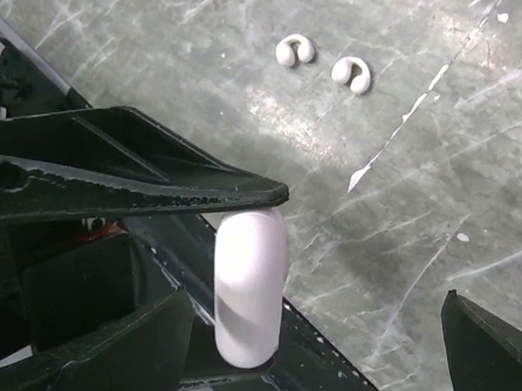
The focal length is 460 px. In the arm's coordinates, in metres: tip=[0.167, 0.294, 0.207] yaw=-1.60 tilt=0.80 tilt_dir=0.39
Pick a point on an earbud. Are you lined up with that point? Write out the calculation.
Earbud: pixel (343, 67)
Where the gripper would land if lowered straight down: (432, 233)
Error right in the picture ~ -0.063 m
Error up in the picture ~ 0.114 m
Picture right, in the arm's axes = (cos(yaw), sin(yaw)) = (cos(-1.60), sin(-1.60)) = (-0.029, -1.000)
Picture up, in the arm's axes = (-sin(yaw), cos(yaw)) = (1.000, -0.029)
Move = error right * picture right + error up * picture up = -0.063 * (-0.029, -1.000) + 0.114 * (1.000, -0.029) = (0.116, 0.060) m
Goal = tip + move = (0.167, 0.294) + (0.116, 0.060) = (0.283, 0.354) m
Distance to move = sqrt(0.116**2 + 0.060**2) = 0.131 m
Lined up (within 0.02 m)? 0.131 >= 0.02, so no
